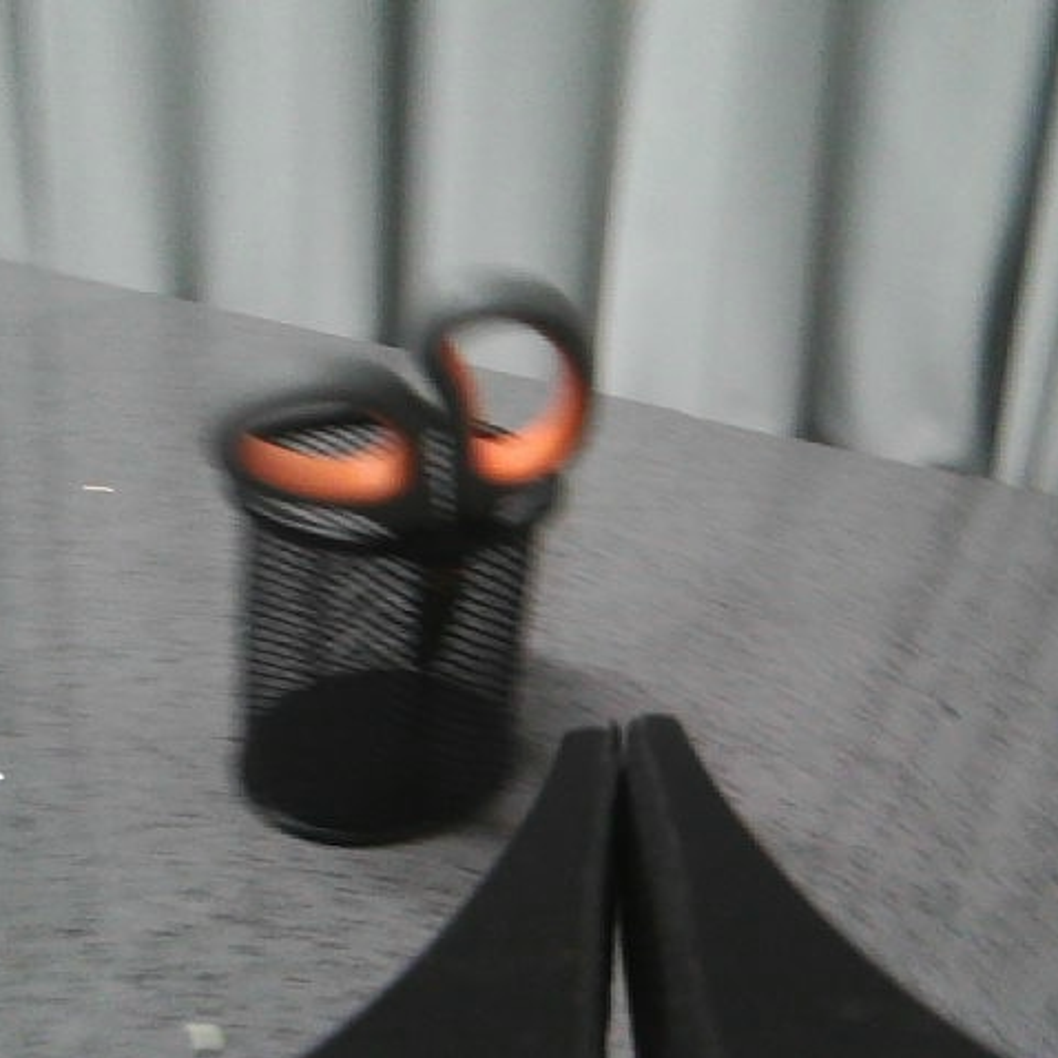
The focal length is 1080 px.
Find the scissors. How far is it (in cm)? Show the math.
Location: (488, 474)
Endpoints: (317, 503), (590, 357)
Size in the image = sqrt((590 - 317)^2 + (503 - 357)^2) = 310 px
Physical size ≈ 6.4 cm
Depth = focal length * physical size / size in the image = 1080 * 6.4 / 310 = 22.3 cm
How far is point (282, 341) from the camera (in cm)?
69.4
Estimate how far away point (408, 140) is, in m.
0.68
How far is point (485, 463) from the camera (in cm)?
24.1
